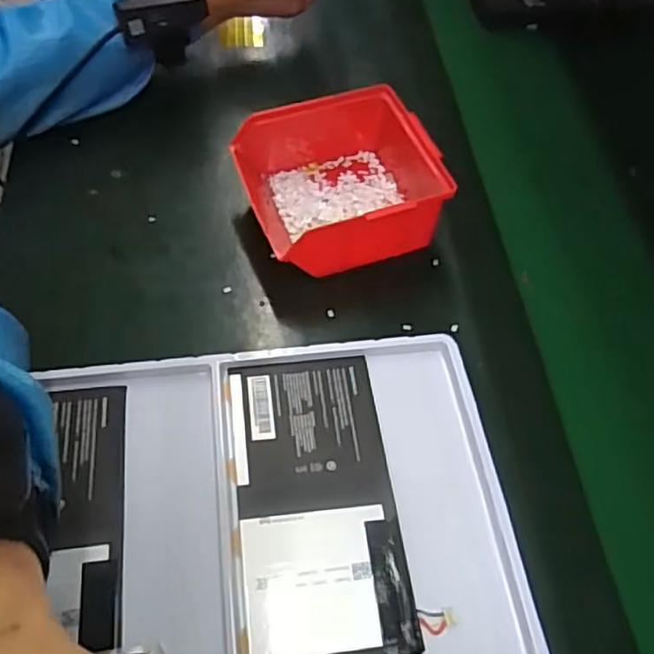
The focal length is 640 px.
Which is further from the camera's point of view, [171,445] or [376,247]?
[376,247]

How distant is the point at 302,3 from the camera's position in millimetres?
579

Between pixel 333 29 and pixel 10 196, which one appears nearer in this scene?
pixel 10 196

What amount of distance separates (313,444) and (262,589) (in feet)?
0.286

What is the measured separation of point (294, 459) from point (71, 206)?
276 mm

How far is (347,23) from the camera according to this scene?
0.659 m

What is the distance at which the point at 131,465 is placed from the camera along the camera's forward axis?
0.381m

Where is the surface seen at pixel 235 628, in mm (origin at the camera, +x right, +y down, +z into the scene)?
(-48, 159, 339)

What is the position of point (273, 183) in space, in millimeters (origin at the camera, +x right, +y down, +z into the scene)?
(-44, -117, 513)

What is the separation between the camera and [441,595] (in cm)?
35.7

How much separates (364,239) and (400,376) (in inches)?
3.89

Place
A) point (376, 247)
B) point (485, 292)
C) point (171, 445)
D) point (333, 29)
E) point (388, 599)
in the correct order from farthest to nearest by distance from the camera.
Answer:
point (333, 29), point (485, 292), point (376, 247), point (171, 445), point (388, 599)

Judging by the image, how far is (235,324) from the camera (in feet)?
1.477

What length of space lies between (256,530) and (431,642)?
110mm

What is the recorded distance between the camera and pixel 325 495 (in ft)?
1.236

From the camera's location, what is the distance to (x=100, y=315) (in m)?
0.442

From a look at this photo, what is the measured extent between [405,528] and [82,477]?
0.191 m

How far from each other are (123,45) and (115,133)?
0.073 meters

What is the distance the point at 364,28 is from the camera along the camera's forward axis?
2.131 ft

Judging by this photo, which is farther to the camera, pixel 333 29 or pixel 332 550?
pixel 333 29

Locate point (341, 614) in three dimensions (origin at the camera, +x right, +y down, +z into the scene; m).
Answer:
(0.007, 0.154, 0.346)

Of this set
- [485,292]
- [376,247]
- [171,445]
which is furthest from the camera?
[485,292]

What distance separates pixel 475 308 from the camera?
19.72 inches
